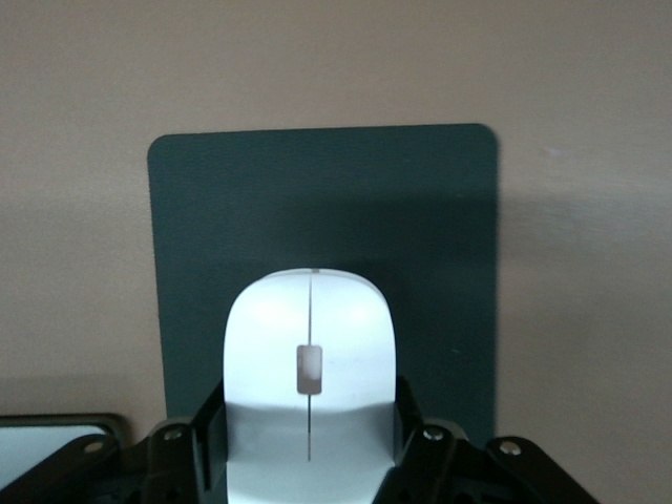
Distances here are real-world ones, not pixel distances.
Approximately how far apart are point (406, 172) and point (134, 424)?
0.604 ft

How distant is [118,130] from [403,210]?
140 millimetres

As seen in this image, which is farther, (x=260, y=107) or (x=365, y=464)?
(x=260, y=107)

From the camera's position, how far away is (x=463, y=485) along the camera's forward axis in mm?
104

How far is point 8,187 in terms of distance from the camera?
194 mm

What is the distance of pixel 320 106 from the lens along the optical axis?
188 millimetres

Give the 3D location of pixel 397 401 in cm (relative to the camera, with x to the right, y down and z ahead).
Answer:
(2.0, 4.9, 13.7)

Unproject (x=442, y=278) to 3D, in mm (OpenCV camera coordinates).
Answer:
(49, 11, 194)

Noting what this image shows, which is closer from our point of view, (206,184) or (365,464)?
(365,464)

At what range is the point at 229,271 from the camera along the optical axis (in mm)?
194

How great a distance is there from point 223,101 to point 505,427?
21.0 cm

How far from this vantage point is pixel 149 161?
0.19 meters

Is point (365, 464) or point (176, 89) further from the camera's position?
point (176, 89)

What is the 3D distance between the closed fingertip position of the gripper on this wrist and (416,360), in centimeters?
6.0

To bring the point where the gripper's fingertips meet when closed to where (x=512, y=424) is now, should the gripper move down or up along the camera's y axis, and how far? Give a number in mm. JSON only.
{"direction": "down", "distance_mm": 22}

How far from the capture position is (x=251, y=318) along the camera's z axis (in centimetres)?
13.0

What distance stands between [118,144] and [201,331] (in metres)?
0.10

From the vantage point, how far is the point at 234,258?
19.3cm

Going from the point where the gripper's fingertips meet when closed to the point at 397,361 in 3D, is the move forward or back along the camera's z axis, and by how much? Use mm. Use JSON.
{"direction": "forward", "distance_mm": 34}

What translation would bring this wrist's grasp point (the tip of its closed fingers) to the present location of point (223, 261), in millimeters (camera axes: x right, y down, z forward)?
(-45, -60, 29)

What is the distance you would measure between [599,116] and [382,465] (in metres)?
0.18

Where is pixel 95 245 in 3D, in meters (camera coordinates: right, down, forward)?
(-0.118, -0.005, 0.196)

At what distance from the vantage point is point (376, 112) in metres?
0.19

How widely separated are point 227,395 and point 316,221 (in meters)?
0.09

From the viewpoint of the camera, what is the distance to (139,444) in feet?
0.39
